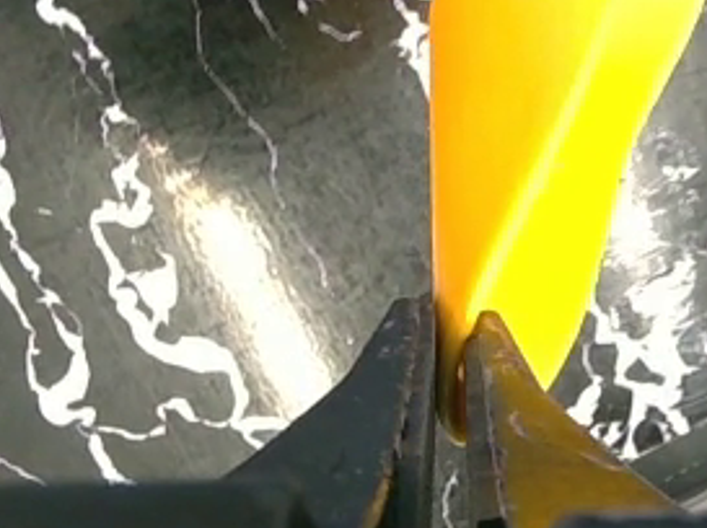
How far does the spot at pixel (682, 151) sit from the spot at pixel (413, 185), in inches?
=> ~3.9 inches
What is the depth value of the spot at pixel (682, 151), in inches?
=> ~14.0 inches
Give the depth of the spot at pixel (229, 340) relative to the camera. Give it in inches.
=> ~14.1 inches
Estimate the camera's range to the spot at pixel (104, 27). Give it in inches.
=> ~12.8 inches
In the actual world, the spot at pixel (9, 151) is how far from the spot at pixel (104, 27), in inches?
=> ~2.0 inches
Could you estimate how far the spot at pixel (387, 231) is from the camera, in inches?
=> ~13.9 inches
